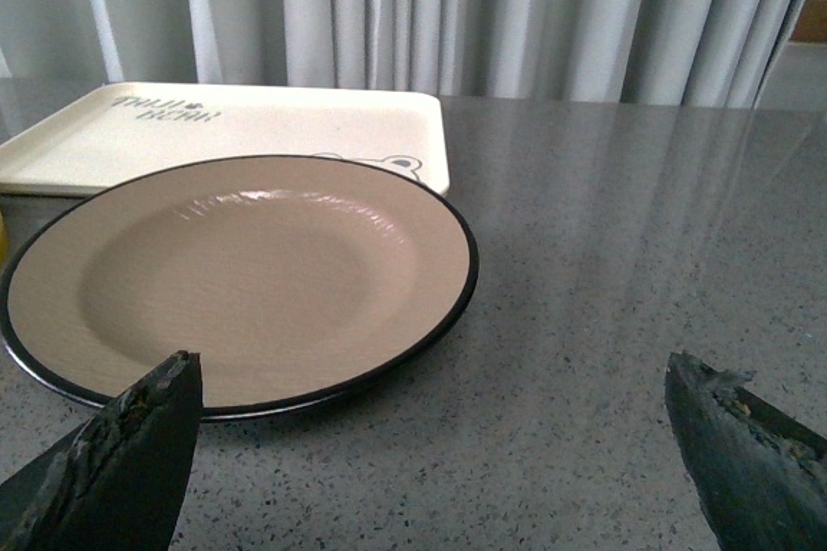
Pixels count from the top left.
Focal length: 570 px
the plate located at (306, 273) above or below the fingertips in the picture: above
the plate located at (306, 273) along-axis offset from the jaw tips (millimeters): 190
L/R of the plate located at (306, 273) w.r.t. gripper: left
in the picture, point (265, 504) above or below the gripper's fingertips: below
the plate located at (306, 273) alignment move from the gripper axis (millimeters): left 47, down 105
